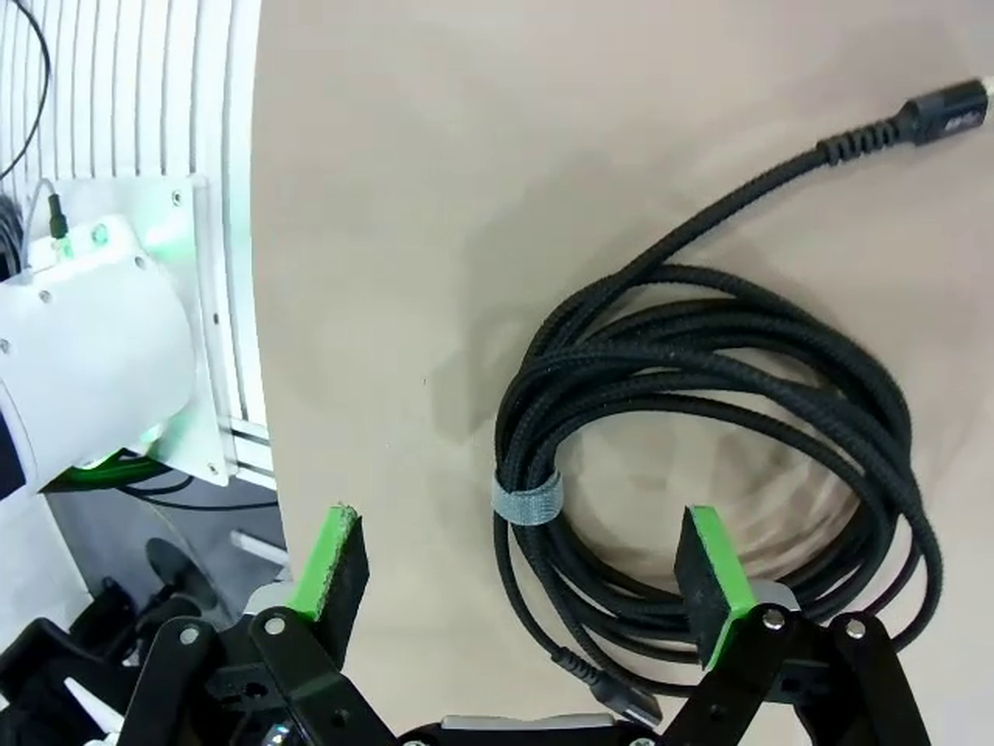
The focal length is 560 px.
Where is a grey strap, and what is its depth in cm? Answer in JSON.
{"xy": [528, 502], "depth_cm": 14.9}
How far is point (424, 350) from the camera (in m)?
0.16
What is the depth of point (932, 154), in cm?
9.9
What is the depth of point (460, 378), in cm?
15.9
